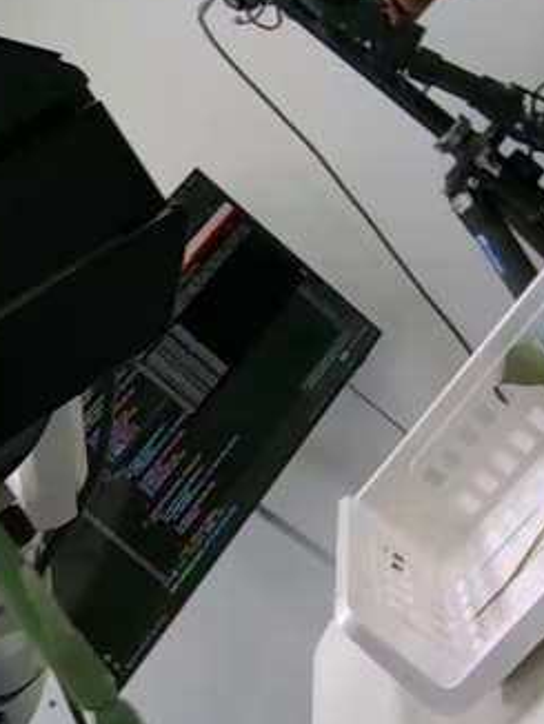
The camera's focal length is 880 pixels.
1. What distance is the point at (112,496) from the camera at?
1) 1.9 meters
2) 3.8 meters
1
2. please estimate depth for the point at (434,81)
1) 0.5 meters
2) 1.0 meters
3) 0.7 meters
2
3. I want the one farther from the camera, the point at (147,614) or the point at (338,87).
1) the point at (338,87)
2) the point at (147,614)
1
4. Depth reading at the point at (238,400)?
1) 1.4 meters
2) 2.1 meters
2
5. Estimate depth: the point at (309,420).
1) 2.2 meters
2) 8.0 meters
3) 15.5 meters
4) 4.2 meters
1
